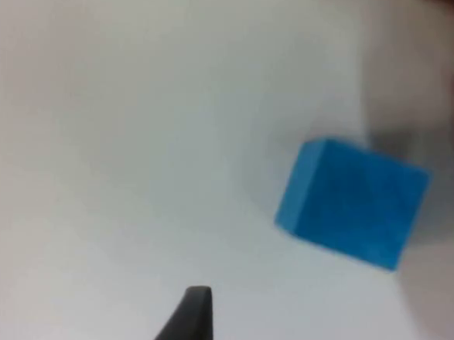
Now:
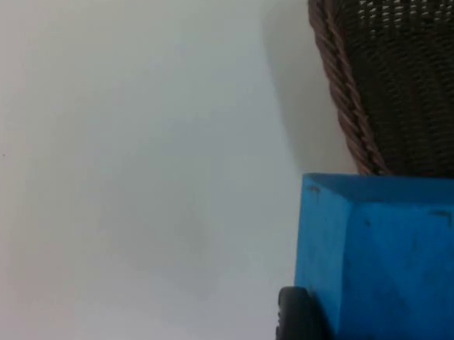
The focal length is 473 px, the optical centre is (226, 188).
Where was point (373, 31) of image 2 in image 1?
out of view
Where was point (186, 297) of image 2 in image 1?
[147, 132]
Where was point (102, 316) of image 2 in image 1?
[34, 157]
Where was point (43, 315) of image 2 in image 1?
out of view
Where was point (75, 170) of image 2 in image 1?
out of view
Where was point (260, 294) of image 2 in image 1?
[247, 128]
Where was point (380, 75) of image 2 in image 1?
out of view
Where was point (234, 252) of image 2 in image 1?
[212, 70]
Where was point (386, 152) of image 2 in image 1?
out of view
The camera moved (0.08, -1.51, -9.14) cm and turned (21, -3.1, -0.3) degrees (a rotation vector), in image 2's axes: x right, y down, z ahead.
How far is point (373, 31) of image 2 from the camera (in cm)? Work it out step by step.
In image 1: out of view, so can't triangulate
Depth ≈ 38.0 cm
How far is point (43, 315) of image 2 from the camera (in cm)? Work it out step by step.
In image 1: out of view, so can't triangulate
Depth ≈ 33.4 cm
